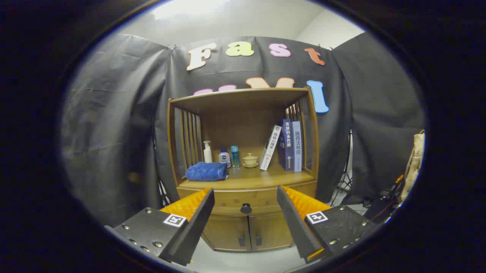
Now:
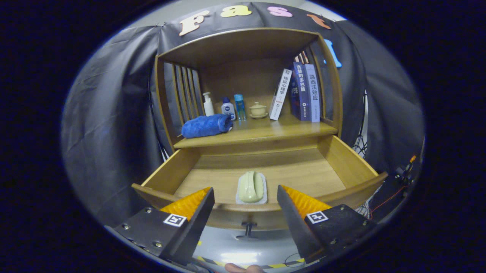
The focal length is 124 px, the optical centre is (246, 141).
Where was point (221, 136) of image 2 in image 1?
[219, 182]
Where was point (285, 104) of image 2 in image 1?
[273, 155]
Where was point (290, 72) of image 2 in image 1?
[279, 128]
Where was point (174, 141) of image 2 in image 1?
[179, 182]
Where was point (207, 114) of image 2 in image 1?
[206, 160]
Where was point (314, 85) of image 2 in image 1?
[298, 141]
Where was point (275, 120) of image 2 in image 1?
[265, 170]
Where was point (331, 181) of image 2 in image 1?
hidden
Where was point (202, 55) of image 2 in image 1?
[207, 106]
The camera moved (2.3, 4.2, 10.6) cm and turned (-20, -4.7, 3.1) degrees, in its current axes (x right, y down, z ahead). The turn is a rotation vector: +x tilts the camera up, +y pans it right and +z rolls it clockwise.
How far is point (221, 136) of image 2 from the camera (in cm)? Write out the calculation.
Match in image 1: (219, 182)
Lens distortion: too large to triangulate
Estimated depth ≈ 39.0 cm
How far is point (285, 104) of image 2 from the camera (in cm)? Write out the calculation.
Match in image 1: (273, 155)
Lens distortion: too large to triangulate
Estimated depth ≈ 59.7 cm
